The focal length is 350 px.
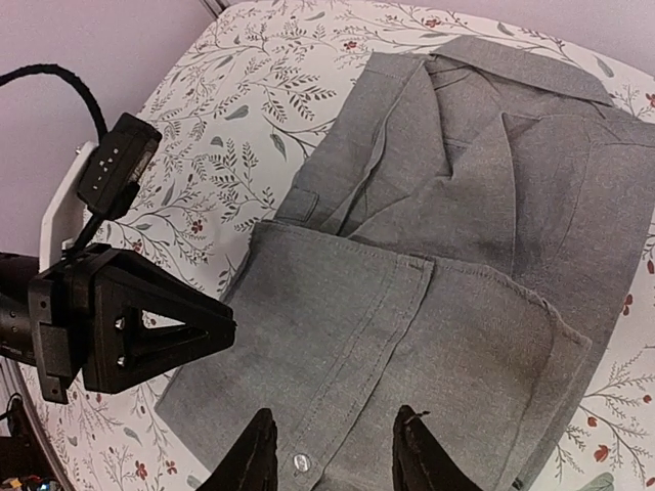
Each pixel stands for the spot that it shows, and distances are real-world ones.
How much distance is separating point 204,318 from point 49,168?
1.464 feet

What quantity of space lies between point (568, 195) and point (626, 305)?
0.086 metres

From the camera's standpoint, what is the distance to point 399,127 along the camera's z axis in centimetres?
24.9

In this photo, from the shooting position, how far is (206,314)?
6.84 inches

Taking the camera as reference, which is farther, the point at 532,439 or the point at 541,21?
the point at 541,21

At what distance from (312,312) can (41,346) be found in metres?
0.161

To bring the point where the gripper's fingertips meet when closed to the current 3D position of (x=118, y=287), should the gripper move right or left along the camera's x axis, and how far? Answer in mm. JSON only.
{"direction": "left", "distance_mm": 100}

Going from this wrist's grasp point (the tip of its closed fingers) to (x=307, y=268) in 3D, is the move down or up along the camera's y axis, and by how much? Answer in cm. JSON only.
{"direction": "up", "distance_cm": 3.6}

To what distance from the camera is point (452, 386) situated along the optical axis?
0.578 ft

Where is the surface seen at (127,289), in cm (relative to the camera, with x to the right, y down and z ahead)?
(-9.5, 2.2, 14.5)

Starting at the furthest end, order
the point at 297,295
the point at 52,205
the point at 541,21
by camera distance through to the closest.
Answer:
the point at 541,21
the point at 297,295
the point at 52,205

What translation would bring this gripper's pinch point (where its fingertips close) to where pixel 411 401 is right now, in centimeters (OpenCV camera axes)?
(4.5, 3.7, 8.7)

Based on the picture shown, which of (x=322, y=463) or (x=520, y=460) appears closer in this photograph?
(x=520, y=460)

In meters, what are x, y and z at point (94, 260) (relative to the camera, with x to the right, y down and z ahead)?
(-0.123, 0.009, 0.155)

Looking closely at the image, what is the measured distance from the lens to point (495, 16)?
0.283 meters

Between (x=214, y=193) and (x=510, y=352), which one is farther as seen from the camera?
(x=214, y=193)

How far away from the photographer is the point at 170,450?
251 mm

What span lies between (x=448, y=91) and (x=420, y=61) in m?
0.039

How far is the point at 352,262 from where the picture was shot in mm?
222

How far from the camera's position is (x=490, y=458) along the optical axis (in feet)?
0.517

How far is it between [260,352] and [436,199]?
156 mm

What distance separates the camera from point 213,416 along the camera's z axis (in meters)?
0.226

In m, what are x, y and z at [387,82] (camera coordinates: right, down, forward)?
(0.051, -0.141, 0.280)

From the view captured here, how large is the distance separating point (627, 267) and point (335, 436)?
0.209m

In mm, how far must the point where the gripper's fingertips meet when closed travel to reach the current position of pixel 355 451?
112

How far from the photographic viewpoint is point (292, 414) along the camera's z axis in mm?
201

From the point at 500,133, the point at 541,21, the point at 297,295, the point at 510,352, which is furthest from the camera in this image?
the point at 541,21
